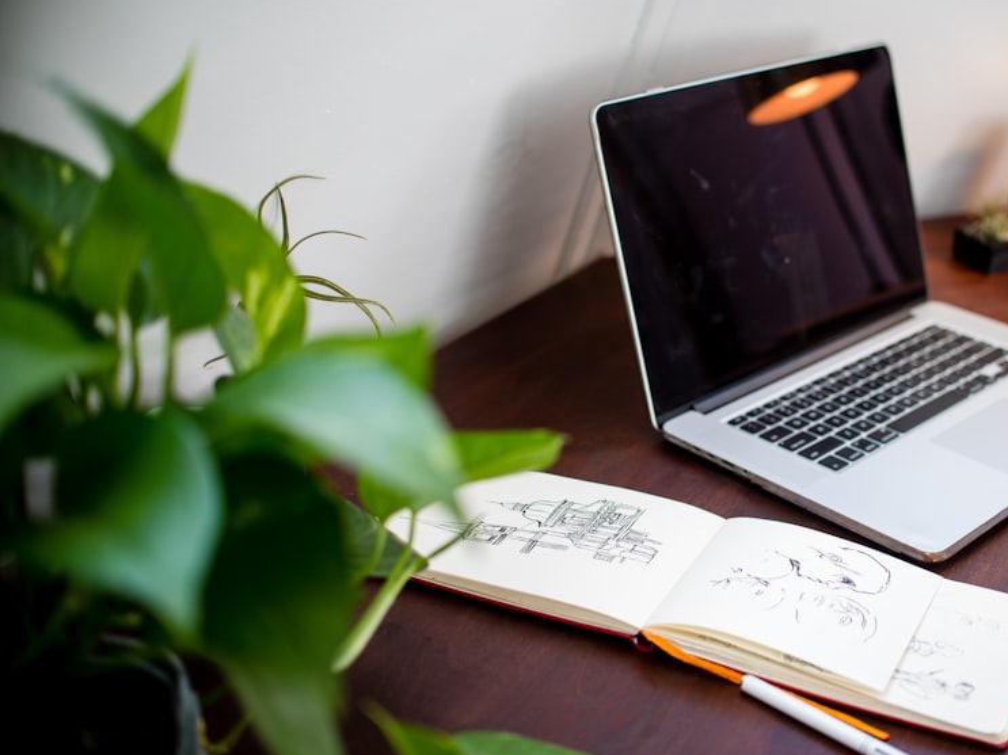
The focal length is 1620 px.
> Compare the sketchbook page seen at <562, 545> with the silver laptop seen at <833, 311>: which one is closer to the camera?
The sketchbook page.
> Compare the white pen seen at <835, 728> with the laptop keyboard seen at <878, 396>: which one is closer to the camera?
The white pen.
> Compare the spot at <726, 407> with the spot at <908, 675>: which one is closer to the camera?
The spot at <908, 675>.
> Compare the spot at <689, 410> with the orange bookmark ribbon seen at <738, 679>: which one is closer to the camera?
The orange bookmark ribbon seen at <738, 679>.
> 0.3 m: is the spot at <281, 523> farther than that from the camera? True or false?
True.
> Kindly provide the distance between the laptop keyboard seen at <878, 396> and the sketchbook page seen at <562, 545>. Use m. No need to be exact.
0.29 m.
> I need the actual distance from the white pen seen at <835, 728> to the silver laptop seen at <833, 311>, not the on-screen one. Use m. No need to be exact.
0.42 m.
